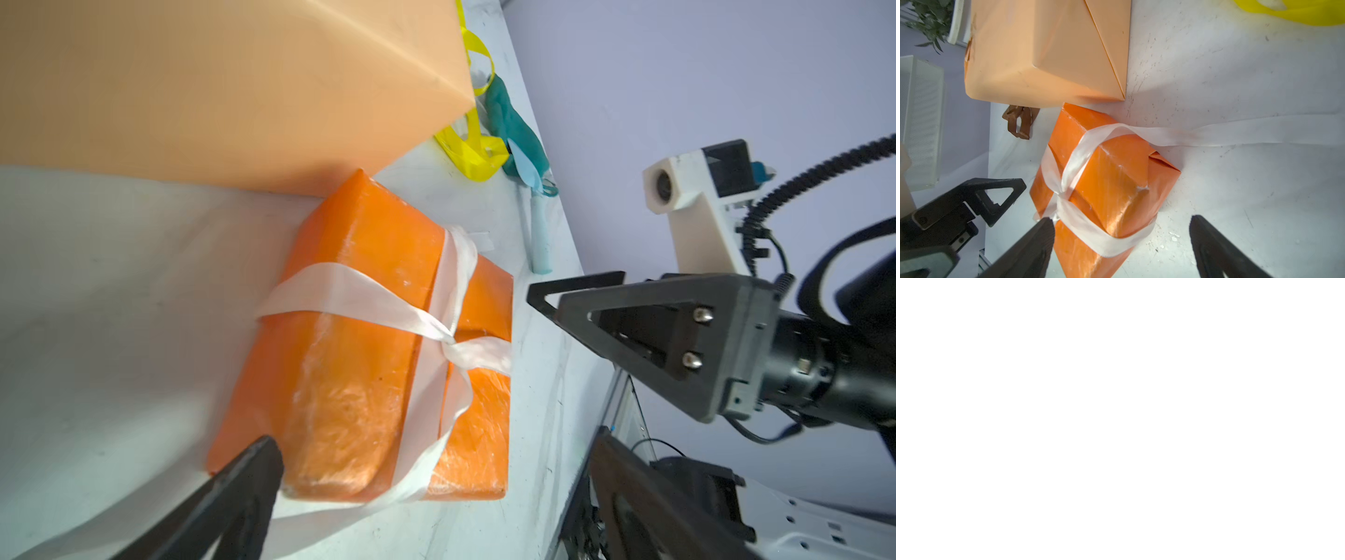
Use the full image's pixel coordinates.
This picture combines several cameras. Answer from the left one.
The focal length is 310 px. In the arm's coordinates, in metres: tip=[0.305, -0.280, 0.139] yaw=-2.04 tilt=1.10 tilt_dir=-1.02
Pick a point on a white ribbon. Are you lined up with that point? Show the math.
White ribbon: at (358, 299)
Going straight down, the gripper lands at: (365, 446)
Gap right in the picture ~ -0.010 m
Gap up in the picture ~ 0.053 m
Picture right, in the arm's axes = (cos(yaw), sin(yaw)) = (cos(-2.04), sin(-2.04)) = (-0.452, -0.892)
Picture up, in the arm's axes = (-sin(yaw), cos(yaw)) = (0.892, -0.452)
Move = gap right * picture right + gap up * picture up = -0.010 * (-0.452, -0.892) + 0.053 * (0.892, -0.452) = (0.052, -0.015) m
Target = tip + move = (0.305, -0.280) + (0.052, -0.015) = (0.357, -0.295) m
Length of the move = sqrt(0.052**2 + (-0.015)**2) = 0.054 m
Lined up (within 0.02 m)? 0.054 >= 0.02, so no
